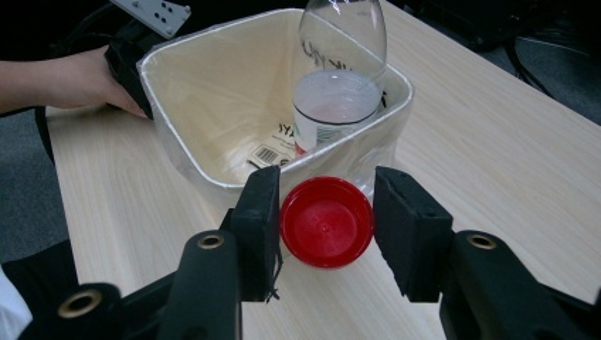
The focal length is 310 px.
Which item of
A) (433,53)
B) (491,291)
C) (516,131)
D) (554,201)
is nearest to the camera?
(491,291)

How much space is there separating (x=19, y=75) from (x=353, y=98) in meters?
0.350

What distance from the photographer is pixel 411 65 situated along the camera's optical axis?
0.463 m

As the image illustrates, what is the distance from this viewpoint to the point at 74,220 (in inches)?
12.08

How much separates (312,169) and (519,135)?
1.102ft

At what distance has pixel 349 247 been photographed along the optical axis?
0.095 meters

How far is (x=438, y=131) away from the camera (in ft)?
1.256

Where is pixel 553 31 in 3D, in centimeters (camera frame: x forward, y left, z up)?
(168.1, -139.2, 75.7)

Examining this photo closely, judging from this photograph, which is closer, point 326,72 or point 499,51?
point 326,72

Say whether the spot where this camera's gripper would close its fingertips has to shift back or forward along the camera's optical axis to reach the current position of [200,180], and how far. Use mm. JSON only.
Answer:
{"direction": "forward", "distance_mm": 62}

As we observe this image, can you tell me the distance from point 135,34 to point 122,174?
14.9cm

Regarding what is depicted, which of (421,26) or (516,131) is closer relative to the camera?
(516,131)

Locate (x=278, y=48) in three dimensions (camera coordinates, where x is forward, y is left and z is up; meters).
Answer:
(0.300, 0.021, 0.118)

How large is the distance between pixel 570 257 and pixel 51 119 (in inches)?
23.59

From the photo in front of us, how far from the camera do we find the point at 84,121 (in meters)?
0.390

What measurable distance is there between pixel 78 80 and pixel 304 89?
0.889 feet

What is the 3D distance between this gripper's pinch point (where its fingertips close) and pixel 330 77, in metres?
0.112

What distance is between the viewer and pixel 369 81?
200 mm

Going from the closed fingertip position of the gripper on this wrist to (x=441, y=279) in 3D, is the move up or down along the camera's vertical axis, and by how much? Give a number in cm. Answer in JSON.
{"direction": "down", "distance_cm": 2.1}

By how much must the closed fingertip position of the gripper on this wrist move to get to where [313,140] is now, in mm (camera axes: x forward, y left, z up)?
(117, -2, 28)

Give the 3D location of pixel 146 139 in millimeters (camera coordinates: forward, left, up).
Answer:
(372, 186, 36)

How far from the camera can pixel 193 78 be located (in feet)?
0.886

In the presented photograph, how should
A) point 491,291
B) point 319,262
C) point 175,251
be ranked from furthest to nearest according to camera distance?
point 175,251, point 319,262, point 491,291

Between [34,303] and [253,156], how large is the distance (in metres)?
0.283

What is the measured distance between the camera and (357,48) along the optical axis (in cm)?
18.7

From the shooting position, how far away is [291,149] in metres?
0.357
